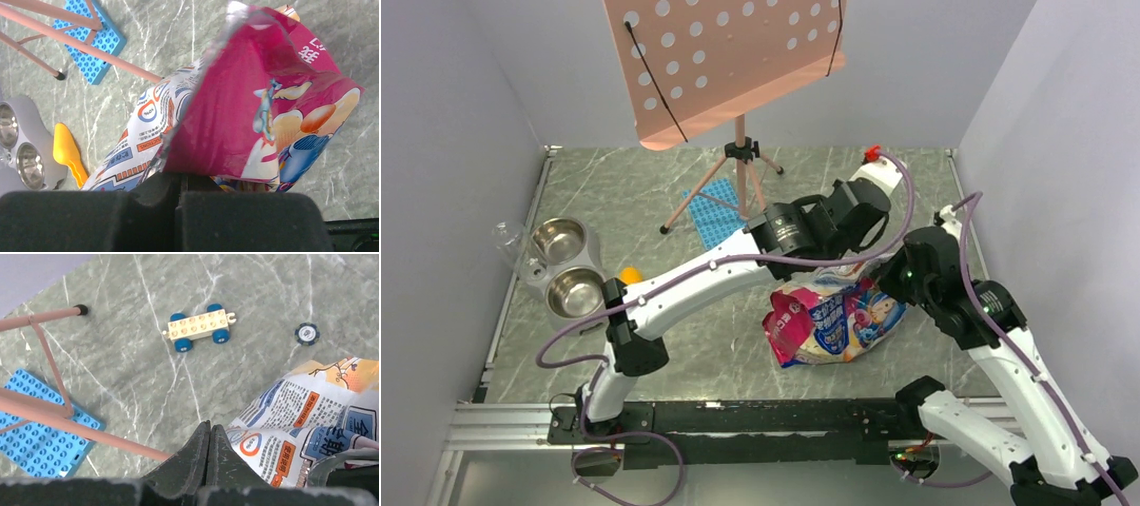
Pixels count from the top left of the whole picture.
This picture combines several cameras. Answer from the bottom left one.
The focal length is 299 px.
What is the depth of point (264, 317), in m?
0.50
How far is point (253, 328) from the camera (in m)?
0.50
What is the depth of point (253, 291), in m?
0.52
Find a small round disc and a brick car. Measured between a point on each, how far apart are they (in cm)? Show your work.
Small round disc: at (306, 333), depth ≈ 48.3 cm
Brick car: at (199, 330), depth ≈ 47.8 cm
Offset in the image plane ≈ 17.4 cm
Depth offset = 48.3 − 47.8 = 0.5 cm
Straight-line distance = √(offset in the image plane² + depth offset²) = √(17.4² + 0.5²) = 17.4 cm
